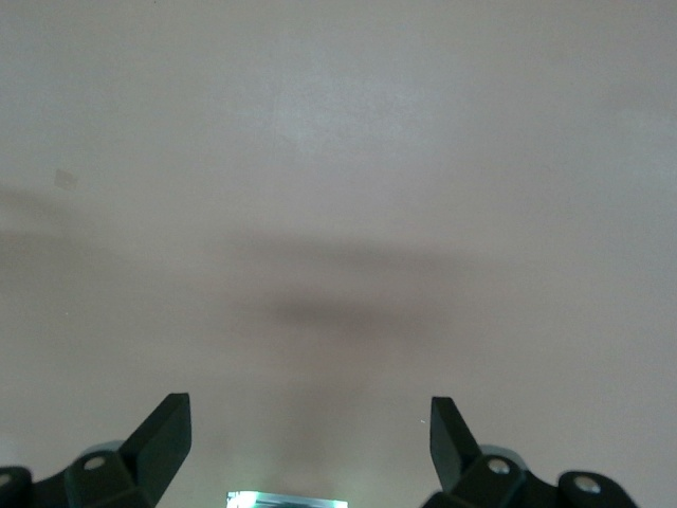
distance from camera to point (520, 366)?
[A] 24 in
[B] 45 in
A
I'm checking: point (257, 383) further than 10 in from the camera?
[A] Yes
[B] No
A
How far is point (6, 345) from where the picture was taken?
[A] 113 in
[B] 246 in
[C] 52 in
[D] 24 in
D
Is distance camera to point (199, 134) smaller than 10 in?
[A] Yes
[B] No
B
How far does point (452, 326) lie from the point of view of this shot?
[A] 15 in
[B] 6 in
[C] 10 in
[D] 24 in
D
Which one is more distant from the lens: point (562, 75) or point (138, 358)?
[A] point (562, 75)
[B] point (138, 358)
B
